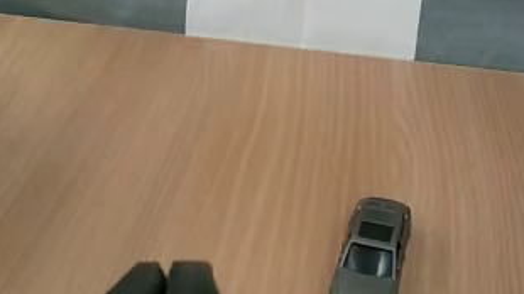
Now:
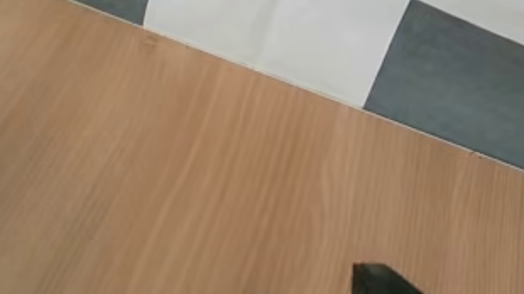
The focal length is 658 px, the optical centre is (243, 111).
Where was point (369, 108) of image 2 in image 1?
[421, 58]
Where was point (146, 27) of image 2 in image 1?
[189, 34]
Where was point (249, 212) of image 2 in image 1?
[331, 146]
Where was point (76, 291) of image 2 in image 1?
[173, 230]
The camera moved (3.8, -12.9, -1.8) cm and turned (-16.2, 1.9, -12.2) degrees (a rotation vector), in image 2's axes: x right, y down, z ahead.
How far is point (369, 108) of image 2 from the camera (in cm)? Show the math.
Same point in image 1: (421, 58)
Lens distortion: small
Without the rotation = (421, 58) rotated by (16.2, -1.9, 12.2) degrees = (435, -96)
Shift in y = -96 - 108 = -204 px
Pixels from centre = -96 - 111 = -207 px
Depth = (focal length × move down - pixels from centre × move ahead) / shift = (658 × (-12.9) - (-207) × (-1.8)) / (-204) = (-8488.2 - 372.6) / (-204) = -8860.8 / (-204) = 43.4 cm
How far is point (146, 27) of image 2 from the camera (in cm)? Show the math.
Same point in image 1: (189, 34)
Lens distortion: small
Without the rotation = (189, 34) rotated by (16.2, -1.9, 12.2) degrees = (202, -179)
Shift in y = -179 - 27 = -206 px
Pixels from centre = -179 - 111 = -290 px
Depth = (focal length × move down - pixels from centre × move ahead) / shift = (658 × (-12.9) - (-290) × (-1.8)) / (-206) = (-8488.2 - 522) / (-206) = -9010.2 / (-206) = 43.7 cm
